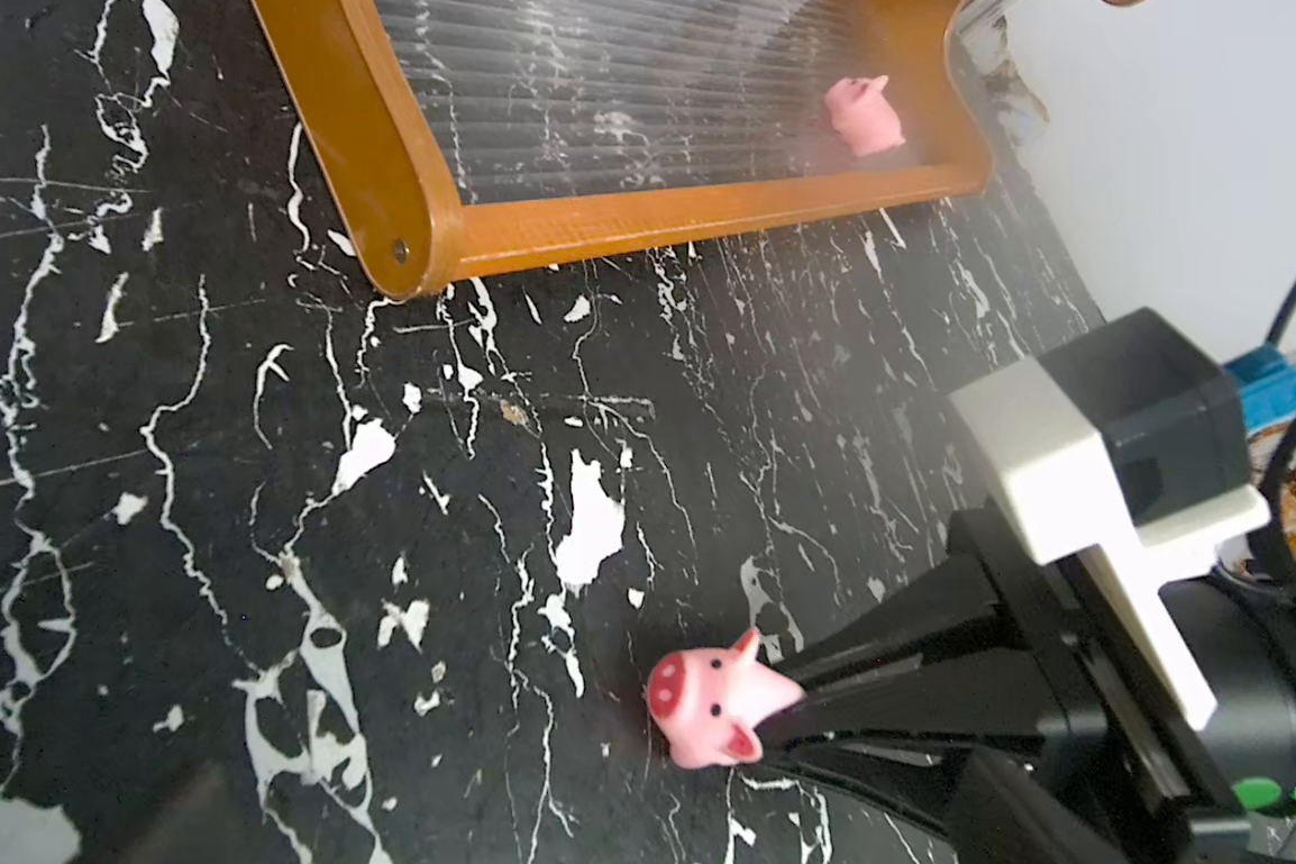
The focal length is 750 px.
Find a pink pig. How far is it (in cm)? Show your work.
Location: (713, 693)
Edge pixels: (657, 725), (792, 682)
Apparent size = √((792 − 657)² + (725 − 682)²) = 142 px
True size ≈ 3.8 cm
Depth = focal length × true size ÷ apparent size = 750 × 3.8 ÷ 142 = 20.1 cm
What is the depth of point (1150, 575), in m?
0.150
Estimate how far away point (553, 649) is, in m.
0.210
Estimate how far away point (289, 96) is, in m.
0.230
